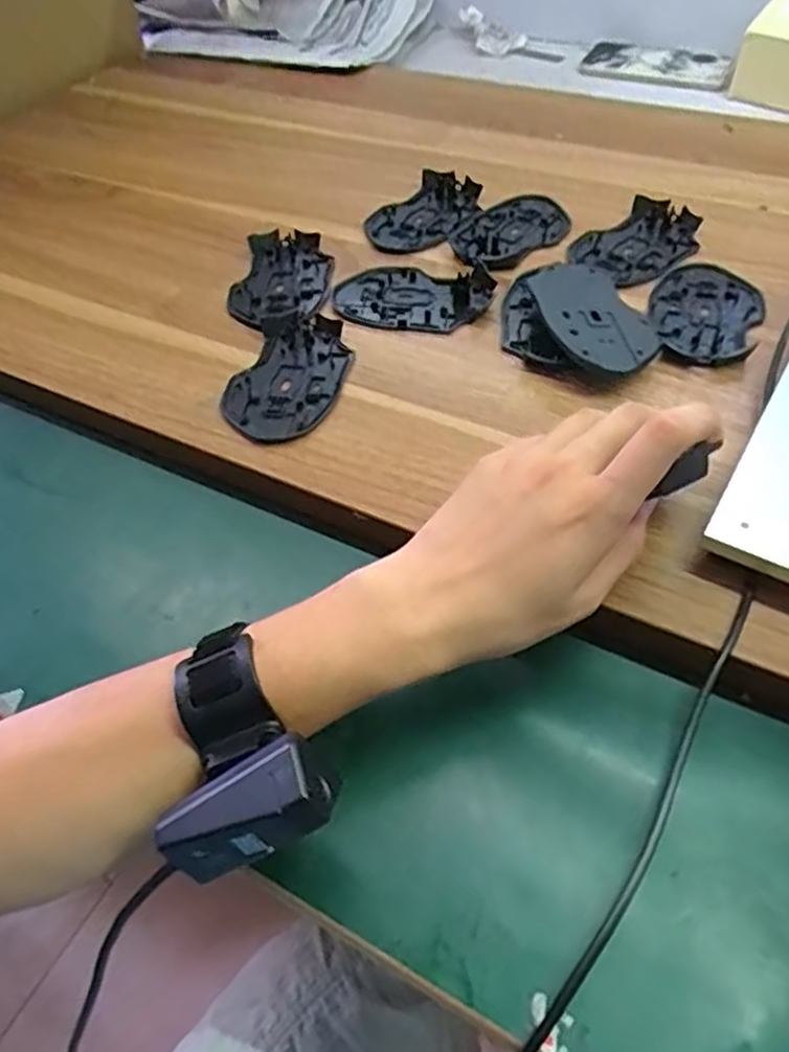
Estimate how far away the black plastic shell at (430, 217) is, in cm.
60.3
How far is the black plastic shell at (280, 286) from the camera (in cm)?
55.0
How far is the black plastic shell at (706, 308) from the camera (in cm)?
49.8
